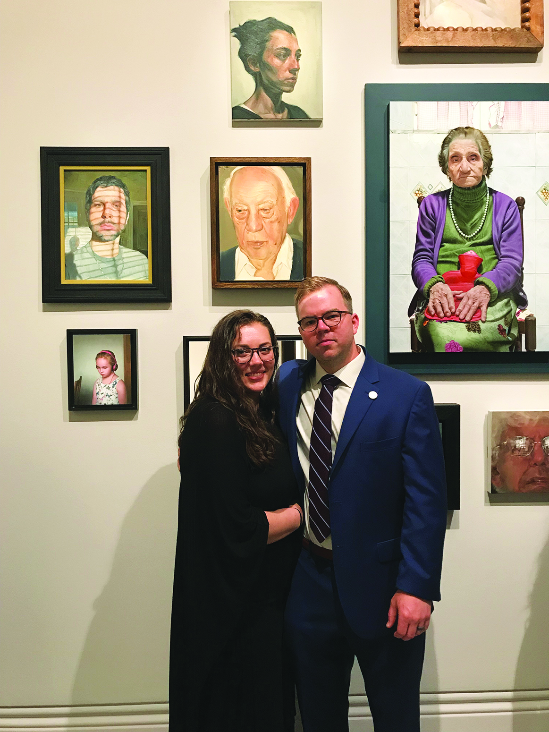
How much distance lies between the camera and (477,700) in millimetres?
1974

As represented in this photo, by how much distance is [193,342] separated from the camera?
74.0 inches

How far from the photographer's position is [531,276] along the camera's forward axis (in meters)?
1.91

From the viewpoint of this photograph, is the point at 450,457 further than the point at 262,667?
Yes

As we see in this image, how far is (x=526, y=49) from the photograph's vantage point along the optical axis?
188cm

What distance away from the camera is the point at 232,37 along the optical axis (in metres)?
1.84

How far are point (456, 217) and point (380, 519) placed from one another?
3.68 ft

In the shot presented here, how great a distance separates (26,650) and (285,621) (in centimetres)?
107

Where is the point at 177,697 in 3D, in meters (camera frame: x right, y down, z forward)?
(-0.27, 0.92, 1.46)

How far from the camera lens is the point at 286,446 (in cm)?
152

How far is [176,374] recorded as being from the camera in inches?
75.4

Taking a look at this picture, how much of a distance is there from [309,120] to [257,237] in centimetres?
46

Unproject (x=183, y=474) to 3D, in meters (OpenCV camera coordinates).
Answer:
(-0.25, 0.30, 1.43)

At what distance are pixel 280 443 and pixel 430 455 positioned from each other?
41 centimetres

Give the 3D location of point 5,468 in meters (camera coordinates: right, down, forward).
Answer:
(-0.98, 0.37, 1.92)

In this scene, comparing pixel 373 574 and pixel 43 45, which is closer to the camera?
pixel 373 574

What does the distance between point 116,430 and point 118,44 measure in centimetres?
138

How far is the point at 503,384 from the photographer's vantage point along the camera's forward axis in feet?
6.40

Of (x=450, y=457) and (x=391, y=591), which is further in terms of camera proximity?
(x=450, y=457)

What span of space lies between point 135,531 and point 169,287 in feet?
2.95

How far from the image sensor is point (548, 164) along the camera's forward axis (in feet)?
6.21
